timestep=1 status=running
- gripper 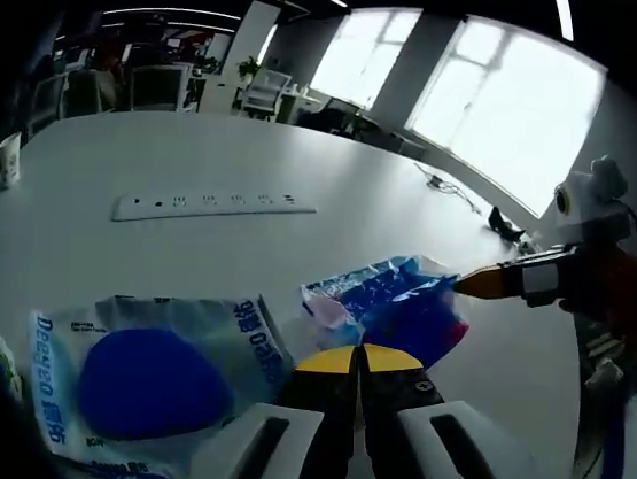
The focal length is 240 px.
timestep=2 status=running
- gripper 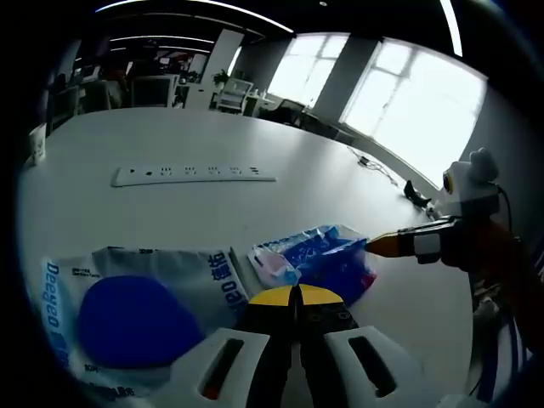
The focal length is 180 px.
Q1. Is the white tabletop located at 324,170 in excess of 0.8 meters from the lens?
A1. No.

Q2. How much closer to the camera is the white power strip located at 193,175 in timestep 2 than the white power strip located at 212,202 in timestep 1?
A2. 0.05 meters.

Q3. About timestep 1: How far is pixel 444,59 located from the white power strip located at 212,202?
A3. 2.87 meters.

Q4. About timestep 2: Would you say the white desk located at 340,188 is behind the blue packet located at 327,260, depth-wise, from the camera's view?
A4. Yes.

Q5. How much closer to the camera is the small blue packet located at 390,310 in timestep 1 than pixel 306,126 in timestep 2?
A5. 2.25 meters.

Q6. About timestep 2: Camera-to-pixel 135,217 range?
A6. 0.15 meters.

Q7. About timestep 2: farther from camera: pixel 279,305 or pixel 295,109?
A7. Pixel 295,109.

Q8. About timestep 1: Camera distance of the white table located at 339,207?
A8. 0.41 meters.

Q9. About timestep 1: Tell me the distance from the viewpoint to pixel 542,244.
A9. 1.31 meters.

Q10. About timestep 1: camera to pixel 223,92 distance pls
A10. 2.22 meters.

